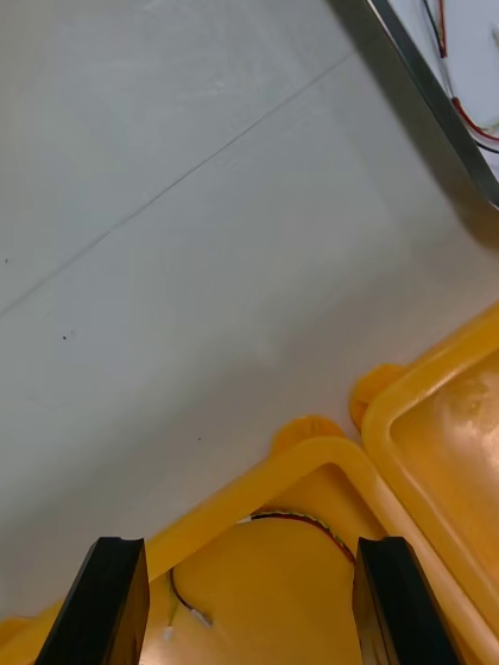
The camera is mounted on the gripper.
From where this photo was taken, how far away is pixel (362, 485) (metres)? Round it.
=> 0.25 m
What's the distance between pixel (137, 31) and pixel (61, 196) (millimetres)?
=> 112 mm
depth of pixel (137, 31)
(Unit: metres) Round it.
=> 0.28 m
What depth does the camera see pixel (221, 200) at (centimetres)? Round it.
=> 29 cm
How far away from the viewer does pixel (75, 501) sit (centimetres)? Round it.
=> 32 cm
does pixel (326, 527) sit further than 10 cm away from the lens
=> yep
